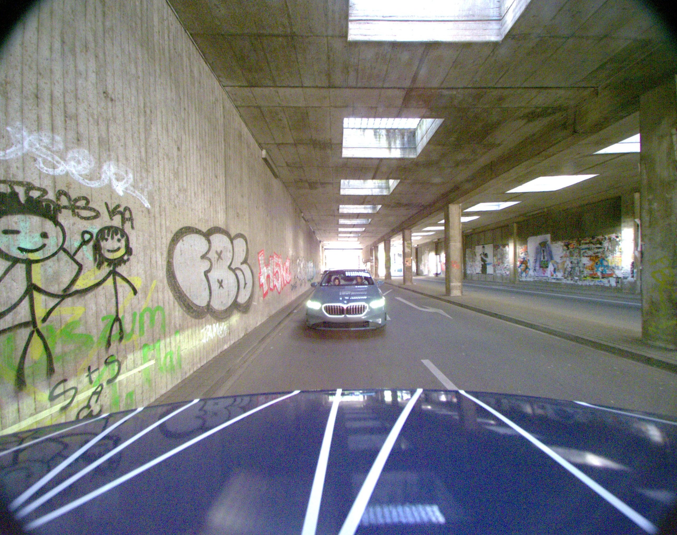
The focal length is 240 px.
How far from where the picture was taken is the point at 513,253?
58.1 ft

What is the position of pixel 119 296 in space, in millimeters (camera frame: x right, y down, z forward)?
(-2160, 258, 2328)

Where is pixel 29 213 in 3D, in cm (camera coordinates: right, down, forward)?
(-218, -40, 167)

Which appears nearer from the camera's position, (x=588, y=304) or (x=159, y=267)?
(x=159, y=267)

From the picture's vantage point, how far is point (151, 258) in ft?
8.98

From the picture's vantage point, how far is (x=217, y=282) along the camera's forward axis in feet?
13.9

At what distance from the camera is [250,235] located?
230 inches

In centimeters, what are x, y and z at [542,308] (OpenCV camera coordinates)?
(718, 137, 843)

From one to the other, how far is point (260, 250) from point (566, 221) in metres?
17.1

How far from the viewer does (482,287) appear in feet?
56.7

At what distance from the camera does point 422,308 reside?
9.07m

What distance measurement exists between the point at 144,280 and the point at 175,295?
538 millimetres

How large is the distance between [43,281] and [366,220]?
614 inches

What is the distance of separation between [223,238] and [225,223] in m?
0.29

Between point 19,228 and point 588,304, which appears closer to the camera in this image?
point 19,228

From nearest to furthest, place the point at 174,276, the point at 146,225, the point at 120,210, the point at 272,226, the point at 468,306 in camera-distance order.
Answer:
the point at 120,210
the point at 146,225
the point at 174,276
the point at 272,226
the point at 468,306

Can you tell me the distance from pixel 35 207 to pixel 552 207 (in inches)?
779

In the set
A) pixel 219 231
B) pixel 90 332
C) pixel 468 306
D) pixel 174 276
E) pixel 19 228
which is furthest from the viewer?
pixel 468 306

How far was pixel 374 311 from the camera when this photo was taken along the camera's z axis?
519 cm

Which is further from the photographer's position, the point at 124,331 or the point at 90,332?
the point at 124,331

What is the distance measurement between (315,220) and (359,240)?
43.3 ft

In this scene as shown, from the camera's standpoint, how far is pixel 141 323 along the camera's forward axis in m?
2.58

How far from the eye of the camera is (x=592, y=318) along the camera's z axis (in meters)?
6.91
